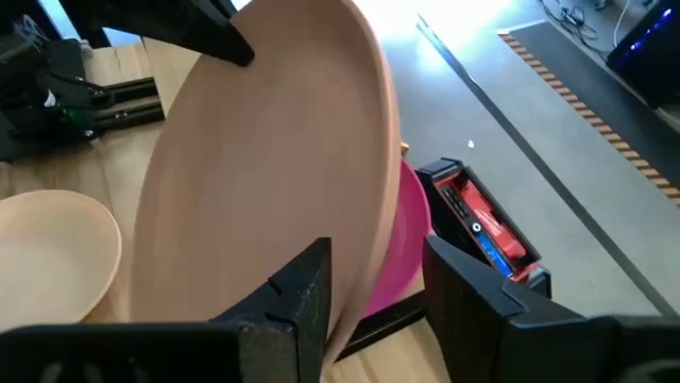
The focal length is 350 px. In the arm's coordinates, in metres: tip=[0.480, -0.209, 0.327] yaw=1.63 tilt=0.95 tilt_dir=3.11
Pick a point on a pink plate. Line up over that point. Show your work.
Pink plate: pixel (402, 261)
Going straight down, the gripper lands at: (380, 250)
Offset right in the picture ≈ 0.056 m
Offset up in the picture ≈ 0.066 m, after correcting for the viewing angle (in raw pixels, the point is below the landing spot)
Picture right, in the arm's axes = (cos(yaw), sin(yaw)) = (cos(1.63), sin(1.63)) = (-0.059, 0.998)
Picture up, in the arm's axes = (-sin(yaw), cos(yaw)) = (-0.998, -0.059)
Move = offset right × picture right + offset up × picture up = 0.056 × (-0.059, 0.998) + 0.066 × (-0.998, -0.059) = (-0.069, 0.052) m
New position = tip + move = (0.480, -0.209) + (-0.069, 0.052) = (0.411, -0.157) m
Distance to move = √((-0.069)² + 0.052²) = 0.086 m
Lined up before the move (within 0.02 m)? 0.086 ≥ 0.02, so no
